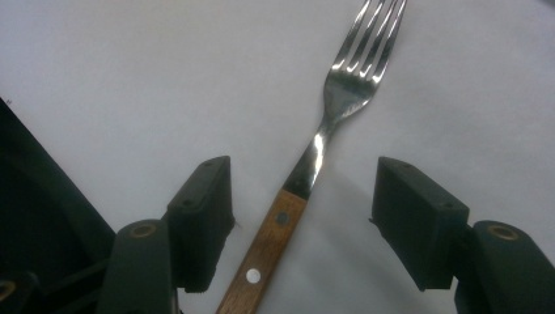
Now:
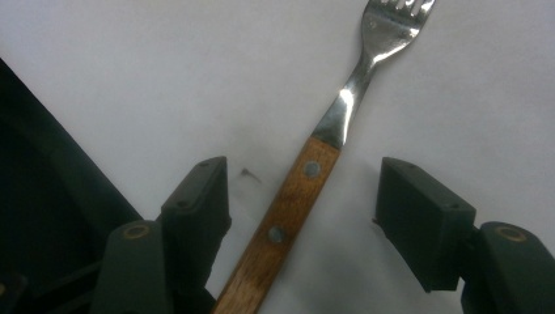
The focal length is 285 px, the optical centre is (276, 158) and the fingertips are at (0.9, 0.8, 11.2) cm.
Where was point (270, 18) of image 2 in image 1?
[248, 86]
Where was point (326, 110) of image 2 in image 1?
[295, 165]
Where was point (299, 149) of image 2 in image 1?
[272, 199]
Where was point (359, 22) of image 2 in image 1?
[323, 88]
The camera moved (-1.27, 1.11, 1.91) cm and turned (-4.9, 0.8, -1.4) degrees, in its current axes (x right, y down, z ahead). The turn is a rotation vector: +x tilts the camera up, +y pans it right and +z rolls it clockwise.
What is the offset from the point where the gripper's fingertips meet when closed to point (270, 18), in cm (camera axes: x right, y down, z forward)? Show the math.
Same point in image 1: (248, 86)
Lens distortion: small
Corrected for the turn = (248, 86) rotated by (4.9, -0.8, 1.4) degrees = (245, 59)
Disparity in y = 59 − 18 = 41 px
Pixels from centre = 59 − 158 = -99 px
Depth = (focal length × move down − pixels from centre × move ahead) ÷ disparity = (285 × 1.11 − (-99) × 1.91) ÷ 41 = (316.35 − (-189.09)) ÷ 41 = 505.44 ÷ 41 = 12.3 cm
Right of the camera = (x − centre x) × depth ÷ focal length = (270 − 276) × 12.3 ÷ 285 = -0.3 cm
Down from the camera = (y − centre y) × depth ÷ focal length = (18 − 158) × 12.3 ÷ 285 = -6.0 cm
Offset = (right, down, depth) − fingertips = (-0.3, -6.0, 12.3) − (0.9, 0.8, 11.2) = (-1.2, -6.8, 1.1) cm
Between the fingers? no
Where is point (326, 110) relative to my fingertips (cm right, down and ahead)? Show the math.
Same point in image 1: (295, 165)
Lens distortion: small
Corrected for the turn = (295, 165) rotated by (4.9, -0.8, 1.4) degrees = (291, 141)
Disparity in x = 291 − 326 = -35 px
Pixels from centre = 291 − 276 = 15 px
Depth = (focal length × move right − pixels from centre × move ahead) ÷ disparity = (285 × (-1.27) − 15 × 1.91) ÷ (-35) = (-361.95 − 28.65) ÷ (-35) = -390.6 ÷ (-35) = 11.2 cm
Right of the camera = (x − centre x) × depth ÷ focal length = (326 − 276) × 11.2 ÷ 285 = 2.0 cm
Down from the camera = (y − centre y) × depth ÷ focal length = (110 − 158) × 11.2 ÷ 285 = -1.9 cm
Offset = (right, down, depth) − fingertips = (2.0, -1.9, 11.2) − (0.9, 0.8, 11.2) = (1.1, -2.7, 0.0) cm
Between the fingers? no
